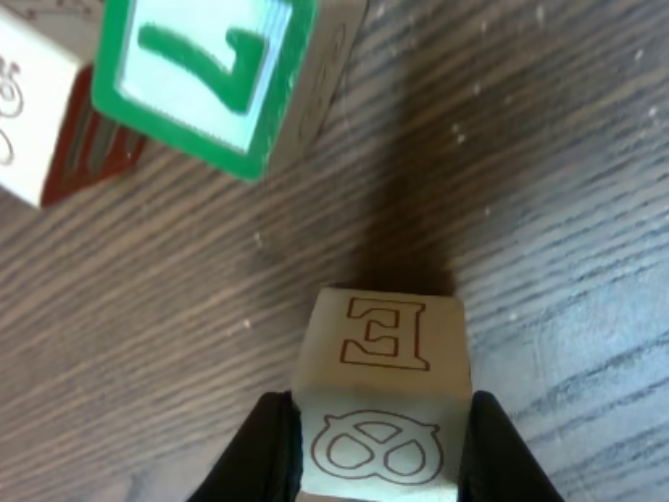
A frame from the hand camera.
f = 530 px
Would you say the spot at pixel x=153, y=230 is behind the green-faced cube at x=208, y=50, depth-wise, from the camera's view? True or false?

True.

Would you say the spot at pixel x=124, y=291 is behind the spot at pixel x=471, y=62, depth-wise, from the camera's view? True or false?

True.

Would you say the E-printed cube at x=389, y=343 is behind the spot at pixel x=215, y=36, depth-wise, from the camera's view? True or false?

True.

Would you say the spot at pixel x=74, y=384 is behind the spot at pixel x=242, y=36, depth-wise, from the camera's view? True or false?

True.

